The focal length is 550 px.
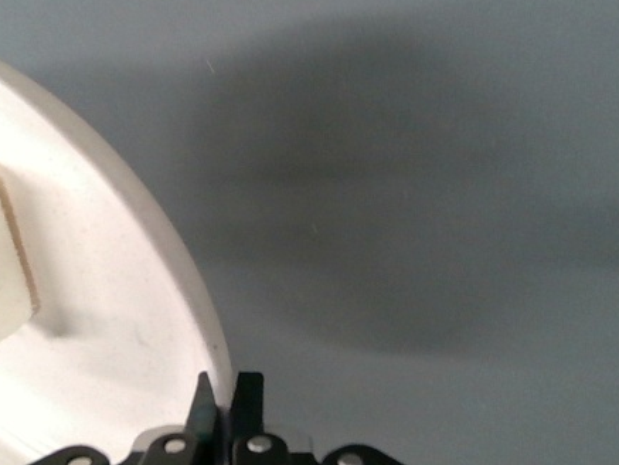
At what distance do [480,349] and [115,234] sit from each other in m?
0.262

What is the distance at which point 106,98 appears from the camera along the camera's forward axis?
318 millimetres

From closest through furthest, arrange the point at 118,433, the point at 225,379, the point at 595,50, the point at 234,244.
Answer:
the point at 225,379 → the point at 118,433 → the point at 595,50 → the point at 234,244

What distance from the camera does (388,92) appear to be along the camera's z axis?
0.908 feet

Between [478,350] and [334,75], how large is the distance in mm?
188

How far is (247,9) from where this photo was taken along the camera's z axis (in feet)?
0.890

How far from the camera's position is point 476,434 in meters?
0.382

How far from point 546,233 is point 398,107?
101mm

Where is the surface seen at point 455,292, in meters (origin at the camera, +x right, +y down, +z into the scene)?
(0.084, 0.035, 0.328)

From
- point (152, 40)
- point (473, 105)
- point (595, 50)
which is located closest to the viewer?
point (595, 50)

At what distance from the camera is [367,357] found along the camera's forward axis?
0.372 metres

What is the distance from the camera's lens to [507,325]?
331 millimetres

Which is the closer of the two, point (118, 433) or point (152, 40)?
point (118, 433)

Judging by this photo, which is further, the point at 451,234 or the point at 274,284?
the point at 274,284

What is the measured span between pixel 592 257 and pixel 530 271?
0.100 feet

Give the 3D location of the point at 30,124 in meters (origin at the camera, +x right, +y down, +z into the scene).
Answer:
(-0.071, -0.028, 0.133)

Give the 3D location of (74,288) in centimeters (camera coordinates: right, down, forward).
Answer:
(-7.4, 1.8, 16.7)

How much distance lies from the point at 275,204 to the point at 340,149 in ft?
0.180

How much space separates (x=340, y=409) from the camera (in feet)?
1.325

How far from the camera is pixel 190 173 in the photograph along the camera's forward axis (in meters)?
0.331

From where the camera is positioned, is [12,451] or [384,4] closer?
[12,451]

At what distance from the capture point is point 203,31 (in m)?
0.283
